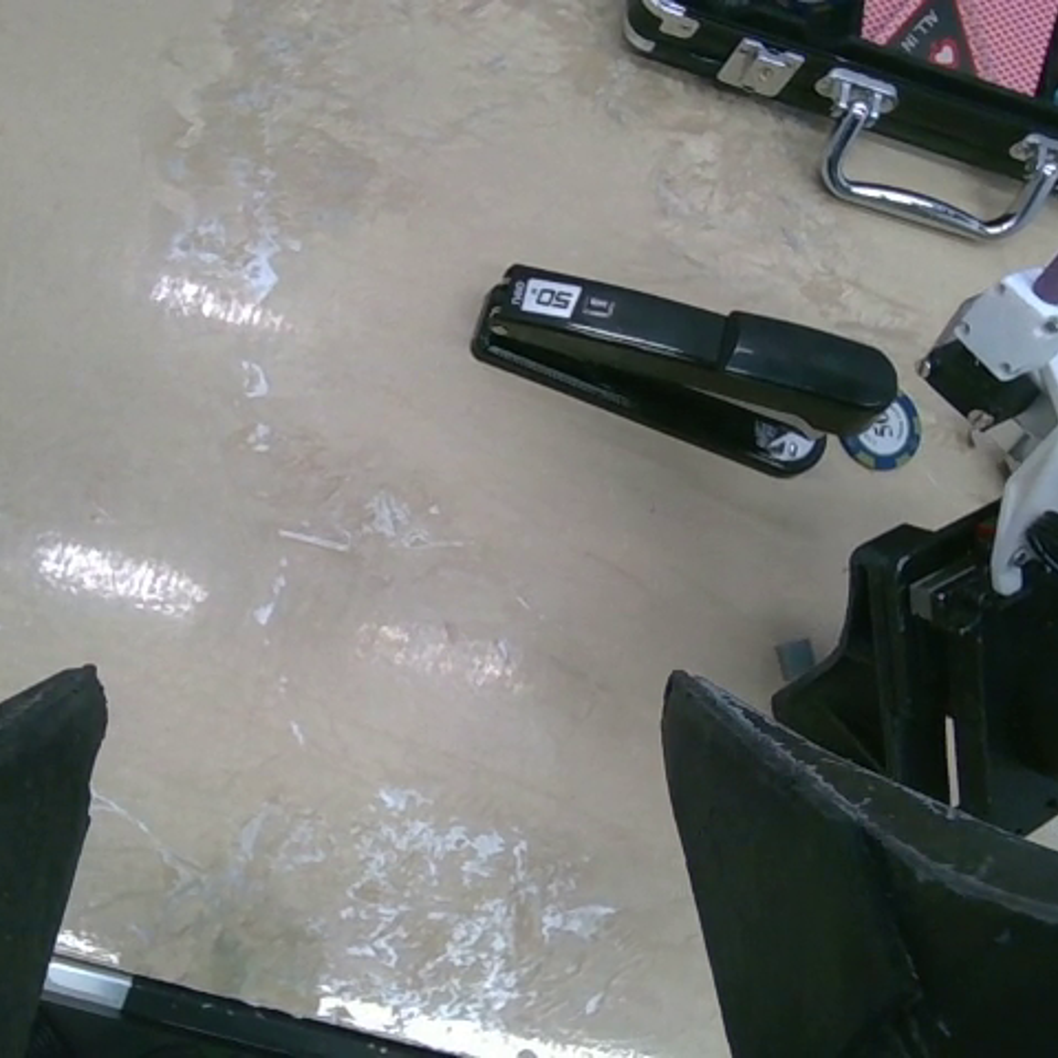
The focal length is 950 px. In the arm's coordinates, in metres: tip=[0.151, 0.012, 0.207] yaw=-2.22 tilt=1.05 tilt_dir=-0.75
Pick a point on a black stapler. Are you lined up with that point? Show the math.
Black stapler: at (746, 384)
Spot straight below the gripper: (309, 710)
Error right in the picture ≈ 0.146 m
Error up in the picture ≈ 0.112 m
Picture right, in the arm's axes = (cos(yaw), sin(yaw)) = (cos(-2.22), sin(-2.22)) = (-0.605, -0.797)
Picture up, in the arm's axes = (-sin(yaw), cos(yaw)) = (0.797, -0.605)
Move = error right × picture right + error up × picture up = 0.146 × (-0.605, -0.797) + 0.112 × (0.797, -0.605) = (0.001, -0.184) m
New position = tip + move = (0.151, 0.012) + (0.001, -0.184) = (0.152, -0.172) m
Distance to move = √(0.001² + (-0.184)²) = 0.184 m
Lined up (within 0.02 m)? 0.184 ≥ 0.02, so no
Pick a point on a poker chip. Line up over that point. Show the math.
Poker chip: at (895, 446)
Spot straight below the gripper: (309, 710)
Error right in the picture ≈ 0.247 m
Error up in the picture ≈ 0.112 m
Picture right, in the arm's axes = (cos(yaw), sin(yaw)) = (cos(-2.22), sin(-2.22)) = (-0.605, -0.797)
Picture up, in the arm's axes = (-sin(yaw), cos(yaw)) = (0.797, -0.605)
Move = error right × picture right + error up × picture up = 0.247 × (-0.605, -0.797) + 0.112 × (0.797, -0.605) = (-0.060, -0.265) m
New position = tip + move = (0.151, 0.012) + (-0.060, -0.265) = (0.091, -0.253) m
Distance to move = √((-0.060)² + (-0.265)²) = 0.272 m
Lined up to begin with (within 0.02 m)? 0.272 ≥ 0.02, so no
